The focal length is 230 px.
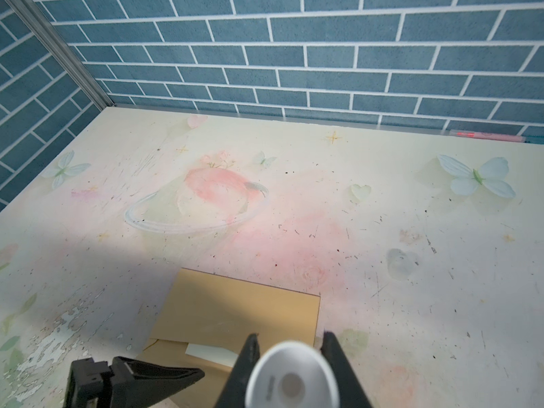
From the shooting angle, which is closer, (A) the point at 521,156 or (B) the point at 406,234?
(B) the point at 406,234

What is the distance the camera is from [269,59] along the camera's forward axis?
470 mm

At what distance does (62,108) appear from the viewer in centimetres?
66.1

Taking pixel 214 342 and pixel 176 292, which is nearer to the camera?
pixel 214 342

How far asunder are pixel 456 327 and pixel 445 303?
2.7cm

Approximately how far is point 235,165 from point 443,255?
1.251 feet

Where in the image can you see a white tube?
(292,377)

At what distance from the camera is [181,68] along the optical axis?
564mm

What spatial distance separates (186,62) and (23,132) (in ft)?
1.388

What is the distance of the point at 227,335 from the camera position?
302 mm

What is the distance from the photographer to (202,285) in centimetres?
34.8

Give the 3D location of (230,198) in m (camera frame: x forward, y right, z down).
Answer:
(0.431, -0.074, -0.009)

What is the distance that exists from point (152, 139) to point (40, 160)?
30.8 centimetres

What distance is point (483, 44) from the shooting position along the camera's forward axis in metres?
0.327

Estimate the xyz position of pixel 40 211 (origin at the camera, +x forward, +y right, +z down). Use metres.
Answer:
(0.509, -0.472, 0.016)

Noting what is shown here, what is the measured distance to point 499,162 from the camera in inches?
14.27

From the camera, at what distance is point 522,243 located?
289 mm
